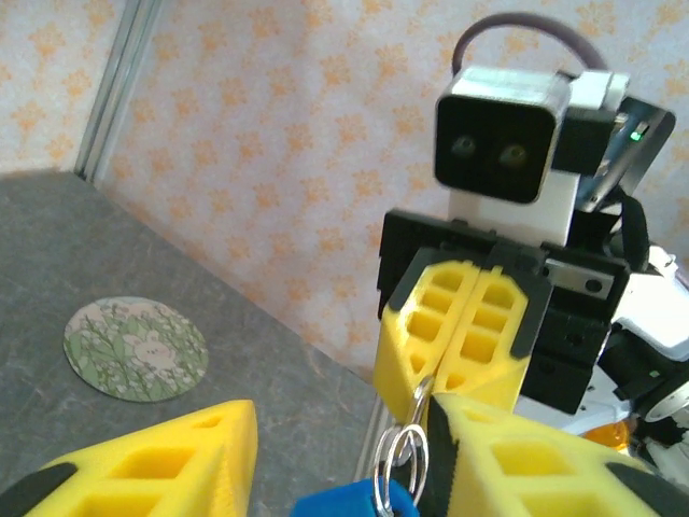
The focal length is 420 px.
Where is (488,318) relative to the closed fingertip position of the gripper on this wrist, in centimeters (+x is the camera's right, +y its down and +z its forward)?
(5.1, -1.4, 5.3)

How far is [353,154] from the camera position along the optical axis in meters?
0.72

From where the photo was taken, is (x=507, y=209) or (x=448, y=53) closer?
(x=507, y=209)

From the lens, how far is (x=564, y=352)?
0.18 meters

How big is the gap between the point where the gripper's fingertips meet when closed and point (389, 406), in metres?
0.06

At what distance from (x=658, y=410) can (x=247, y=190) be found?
2.211 feet

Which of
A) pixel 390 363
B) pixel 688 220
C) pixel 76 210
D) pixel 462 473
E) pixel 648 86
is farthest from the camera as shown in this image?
pixel 76 210

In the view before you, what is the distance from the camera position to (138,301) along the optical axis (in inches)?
24.26

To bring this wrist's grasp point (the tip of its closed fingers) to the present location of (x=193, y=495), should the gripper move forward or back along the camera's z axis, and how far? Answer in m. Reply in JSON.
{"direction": "back", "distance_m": 0.035}

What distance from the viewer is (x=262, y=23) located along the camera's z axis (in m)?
0.69

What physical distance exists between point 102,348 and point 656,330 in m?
0.59

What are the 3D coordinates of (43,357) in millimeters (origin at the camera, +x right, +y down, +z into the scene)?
(-334, 110, 474)

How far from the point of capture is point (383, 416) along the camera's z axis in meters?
0.72

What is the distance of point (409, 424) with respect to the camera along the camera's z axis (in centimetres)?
12.0

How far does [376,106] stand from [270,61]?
194 millimetres

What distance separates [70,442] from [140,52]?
646mm

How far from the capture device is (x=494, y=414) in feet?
0.26

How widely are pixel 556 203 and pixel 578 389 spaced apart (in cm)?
7.9

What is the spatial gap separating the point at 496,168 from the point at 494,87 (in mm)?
29

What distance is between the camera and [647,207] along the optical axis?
24.91 inches

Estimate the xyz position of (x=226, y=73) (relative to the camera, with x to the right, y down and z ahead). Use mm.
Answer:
(-195, -322, 730)

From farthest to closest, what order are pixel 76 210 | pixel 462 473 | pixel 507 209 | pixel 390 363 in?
pixel 76 210
pixel 507 209
pixel 390 363
pixel 462 473

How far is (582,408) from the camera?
44.2 cm

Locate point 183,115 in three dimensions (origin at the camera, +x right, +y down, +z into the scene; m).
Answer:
(-0.286, -0.264, 0.774)

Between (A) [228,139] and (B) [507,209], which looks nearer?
(B) [507,209]

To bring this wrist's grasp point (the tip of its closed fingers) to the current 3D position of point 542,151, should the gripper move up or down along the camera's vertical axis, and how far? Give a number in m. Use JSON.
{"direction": "up", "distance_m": 0.072}
